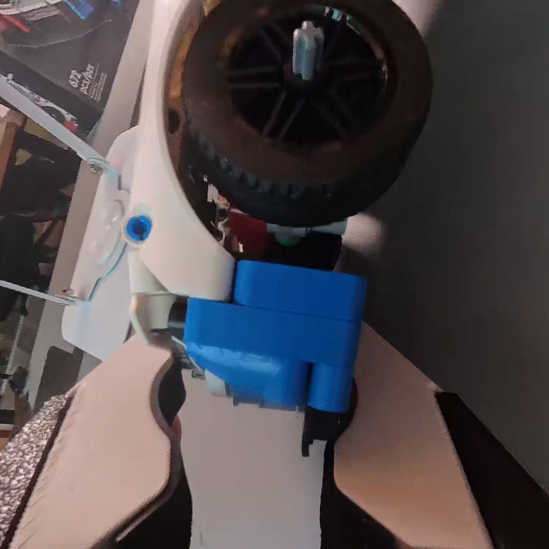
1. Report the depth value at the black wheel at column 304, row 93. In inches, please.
The camera is 3 in from the black wheel at column 304, row 93.
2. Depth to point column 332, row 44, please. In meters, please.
Roughly 0.09 m.
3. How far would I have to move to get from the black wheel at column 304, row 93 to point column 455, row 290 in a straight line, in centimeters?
About 10 cm.
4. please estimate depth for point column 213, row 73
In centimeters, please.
Depth: 8 cm.
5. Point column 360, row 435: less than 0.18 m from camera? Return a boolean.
true
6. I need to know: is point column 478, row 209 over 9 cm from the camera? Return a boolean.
true
